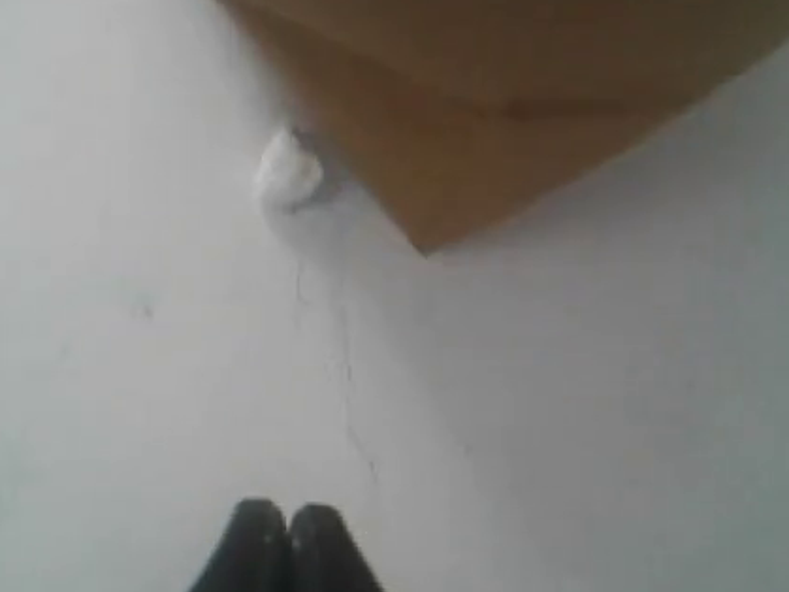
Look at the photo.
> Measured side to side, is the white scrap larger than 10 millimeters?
yep
